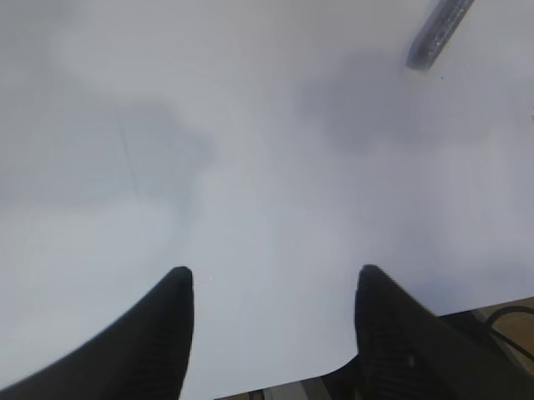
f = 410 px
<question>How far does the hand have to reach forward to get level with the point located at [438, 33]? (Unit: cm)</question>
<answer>19.3 cm</answer>
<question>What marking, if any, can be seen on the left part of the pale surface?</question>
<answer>A faint, thin, dark line runs across the left part of the pale surface.</answer>
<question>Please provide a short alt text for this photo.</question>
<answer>Gripper fingers above a pale tabletop</answer>
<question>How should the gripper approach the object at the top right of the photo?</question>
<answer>The gripper should move up and to the right, then close its fingers gently across the object's narrow width.</answer>
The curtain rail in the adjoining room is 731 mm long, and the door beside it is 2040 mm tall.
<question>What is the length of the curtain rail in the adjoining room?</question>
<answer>The curtain rail is 731 mm long.</answer>
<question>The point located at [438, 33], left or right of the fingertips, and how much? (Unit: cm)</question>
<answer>right 11.0 cm</answer>
